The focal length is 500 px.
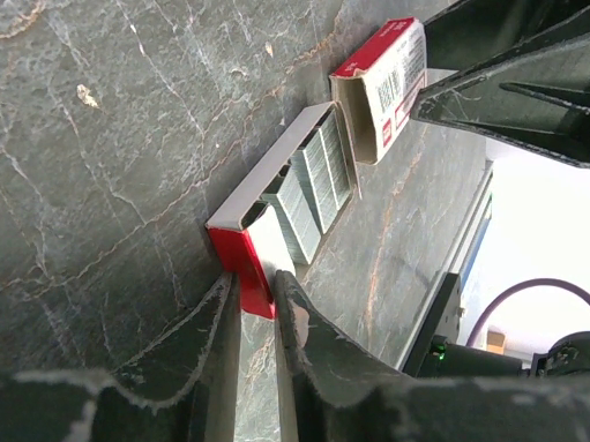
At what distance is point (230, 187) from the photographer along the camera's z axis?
14.8cm

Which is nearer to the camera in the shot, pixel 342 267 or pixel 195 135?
pixel 195 135

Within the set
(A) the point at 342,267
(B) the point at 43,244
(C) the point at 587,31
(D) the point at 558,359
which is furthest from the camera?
(D) the point at 558,359

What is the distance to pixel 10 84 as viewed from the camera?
0.281 ft

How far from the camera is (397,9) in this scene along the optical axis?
258mm

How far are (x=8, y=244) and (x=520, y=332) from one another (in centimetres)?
70.6

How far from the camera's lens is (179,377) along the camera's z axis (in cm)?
7.4

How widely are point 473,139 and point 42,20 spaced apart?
1.450 ft

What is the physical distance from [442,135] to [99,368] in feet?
1.035

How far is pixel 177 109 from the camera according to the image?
12.4 cm

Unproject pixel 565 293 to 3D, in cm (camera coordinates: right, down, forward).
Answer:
(32.9, 8.9, 63.0)

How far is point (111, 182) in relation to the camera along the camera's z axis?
10.8 cm

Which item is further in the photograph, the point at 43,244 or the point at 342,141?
the point at 342,141

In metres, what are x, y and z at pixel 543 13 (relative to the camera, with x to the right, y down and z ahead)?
(0.112, -0.095, 0.233)

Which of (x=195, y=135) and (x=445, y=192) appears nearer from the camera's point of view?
(x=195, y=135)

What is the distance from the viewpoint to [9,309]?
0.296 feet

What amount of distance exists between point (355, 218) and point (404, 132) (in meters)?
0.079

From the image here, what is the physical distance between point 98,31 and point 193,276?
67 millimetres

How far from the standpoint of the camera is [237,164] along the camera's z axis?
0.150 m

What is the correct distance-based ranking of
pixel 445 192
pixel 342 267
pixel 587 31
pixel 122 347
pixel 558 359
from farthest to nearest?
pixel 445 192, pixel 558 359, pixel 342 267, pixel 587 31, pixel 122 347

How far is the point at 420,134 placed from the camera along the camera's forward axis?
31.8 centimetres

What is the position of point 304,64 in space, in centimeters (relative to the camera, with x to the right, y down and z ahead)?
(0.3, -5.6, 17.8)

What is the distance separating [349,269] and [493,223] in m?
0.453
